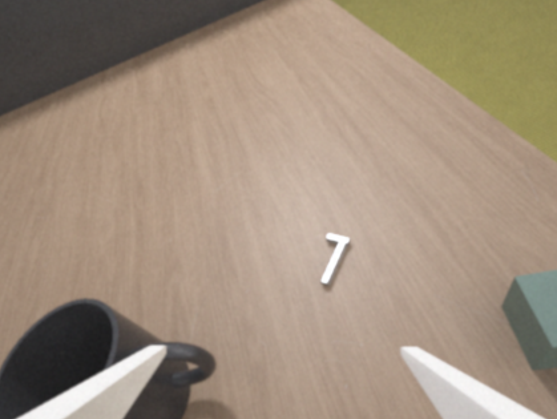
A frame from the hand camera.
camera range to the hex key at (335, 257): 27 cm
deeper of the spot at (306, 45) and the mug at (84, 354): the spot at (306, 45)
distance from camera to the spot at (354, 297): 25 cm
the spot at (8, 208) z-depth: 47 cm
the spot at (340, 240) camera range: 28 cm
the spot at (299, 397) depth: 22 cm
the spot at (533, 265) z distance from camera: 23 cm
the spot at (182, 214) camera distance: 36 cm
